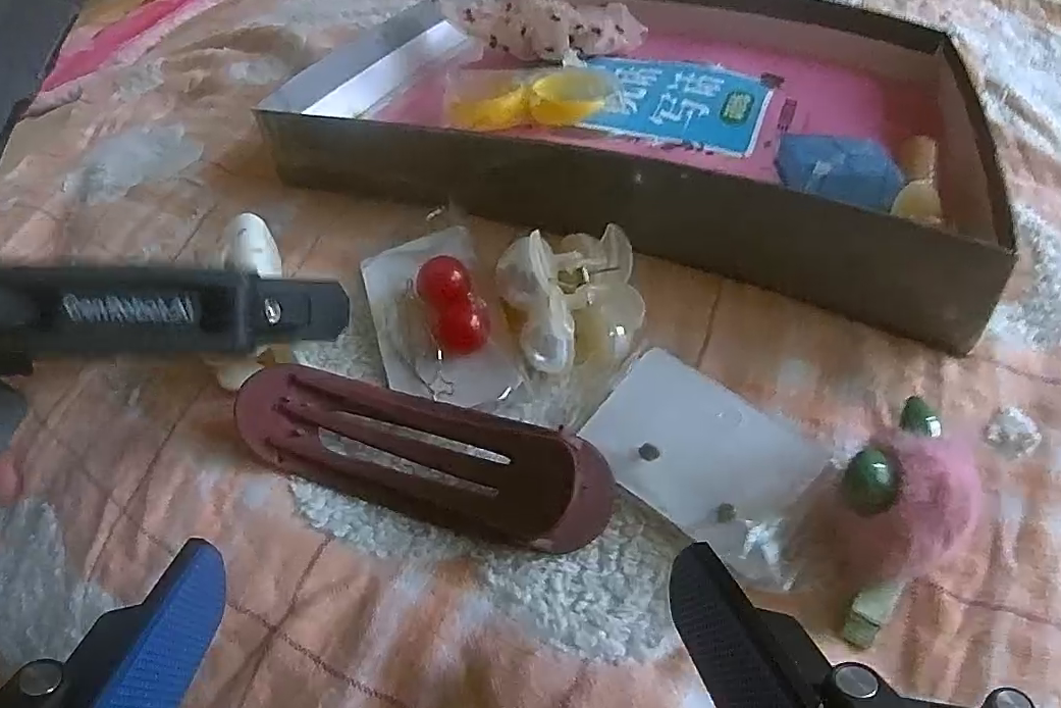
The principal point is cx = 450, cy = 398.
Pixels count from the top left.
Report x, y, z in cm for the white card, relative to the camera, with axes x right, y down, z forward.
(6.8, 1.9, 15.4)
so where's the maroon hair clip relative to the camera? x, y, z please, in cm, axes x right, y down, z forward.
(-0.7, 2.1, 16.8)
